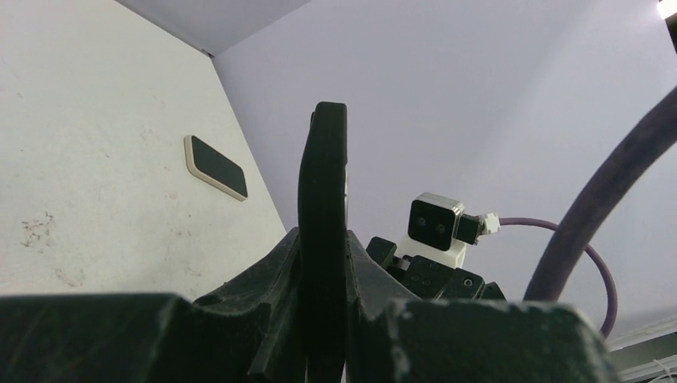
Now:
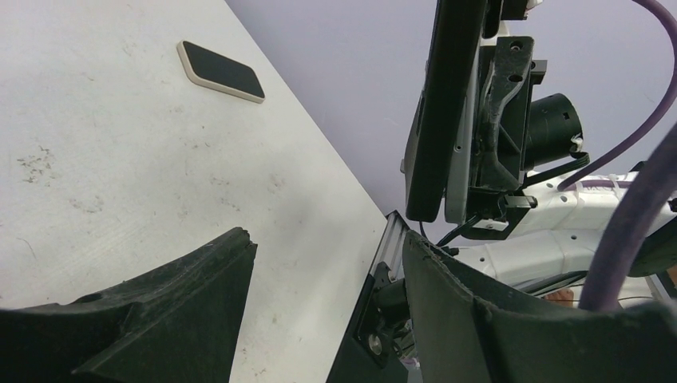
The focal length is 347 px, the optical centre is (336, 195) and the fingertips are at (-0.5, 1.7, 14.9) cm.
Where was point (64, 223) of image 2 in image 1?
[44, 292]
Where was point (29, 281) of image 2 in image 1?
out of view
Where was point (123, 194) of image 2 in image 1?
[105, 271]
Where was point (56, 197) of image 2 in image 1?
[44, 265]
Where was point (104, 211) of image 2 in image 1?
[84, 286]
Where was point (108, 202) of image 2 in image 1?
[90, 277]
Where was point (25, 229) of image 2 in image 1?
[6, 291]
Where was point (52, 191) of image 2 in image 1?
[43, 258]
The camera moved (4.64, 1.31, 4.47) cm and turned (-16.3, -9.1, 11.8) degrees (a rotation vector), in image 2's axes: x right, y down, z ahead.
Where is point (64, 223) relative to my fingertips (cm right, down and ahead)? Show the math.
In image 1: (44, 292)
Lens distortion: small
Without the rotation = (44, 292) rotated by (16.3, 9.1, -11.8) degrees = (151, 230)
Shift in x = 151 - 64 = 87 px
Pixels from centre = 151 - 336 = -185 px
Depth = (focal length × move right - pixels from centre × move ahead) / shift = (347 × 4.64 - (-185) × 4.47) / 87 = (1610.08 - (-826.95)) / 87 = 2437.03 / 87 = 28.0 cm
Right of the camera ≈ -22.4 cm
Down from the camera ≈ 2.2 cm
From the fingertips = (right, down, depth) - fingertips = (-22.4, 2.2, 28.0) - (-0.5, 1.7, 14.9) = (-21.9, 0.5, 13.1) cm
Between the fingers? no
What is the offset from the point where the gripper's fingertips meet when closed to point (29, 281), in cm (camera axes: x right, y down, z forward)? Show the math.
In image 1: out of view, so can't triangulate
Estimated depth ≈ 23.9 cm
Right of the camera ≈ -21.5 cm
Down from the camera ≈ 6.0 cm
From the fingertips = (right, down, depth) - fingertips = (-21.5, 6.0, 23.9) - (-0.5, 1.7, 14.9) = (-21.0, 4.3, 9.0) cm
Between the fingers? no
